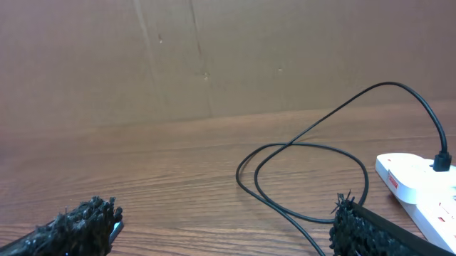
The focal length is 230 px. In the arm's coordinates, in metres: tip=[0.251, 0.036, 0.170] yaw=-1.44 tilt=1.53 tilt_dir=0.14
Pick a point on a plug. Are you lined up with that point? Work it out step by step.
Plug: pixel (442, 160)
Where the gripper would land if lowered vertically: below the image
Offset right in the image: about 0.227 m
Offset up in the image: about 0.146 m
Image right, in the arm's axes = (cos(yaw), sin(yaw)) = (cos(-1.44), sin(-1.44)) = (0.130, -0.991)
Image up, in the arm's axes = (-sin(yaw), cos(yaw)) = (0.991, 0.130)
Move = offset right * image right + offset up * image up = 0.227 * (0.130, -0.991) + 0.146 * (0.991, 0.130) = (0.174, -0.206) m
New position = tip + move = (0.251, 0.036) + (0.174, -0.206) = (0.425, -0.170) m
Length of the move = sqrt(0.174^2 + (-0.206)^2) = 0.270 m
Lined up (within 0.02 m)? 0.270 >= 0.02, so no
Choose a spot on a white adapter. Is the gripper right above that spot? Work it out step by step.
White adapter: pixel (422, 187)
Where the gripper would land if lowered vertically: below the image
Offset right in the image: about 0.199 m
Offset up in the image: about 0.130 m
Image right, in the arm's axes = (cos(yaw), sin(yaw)) = (cos(-1.44), sin(-1.44)) = (0.130, -0.991)
Image up, in the arm's axes = (-sin(yaw), cos(yaw)) = (0.991, 0.130)
Move = offset right * image right + offset up * image up = 0.199 * (0.130, -0.991) + 0.130 * (0.991, 0.130) = (0.155, -0.180) m
New position = tip + move = (0.251, 0.036) + (0.155, -0.180) = (0.406, -0.144) m
Length of the move = sqrt(0.155^2 + (-0.180)^2) = 0.238 m
Lined up (within 0.02 m)? 0.238 >= 0.02, so no
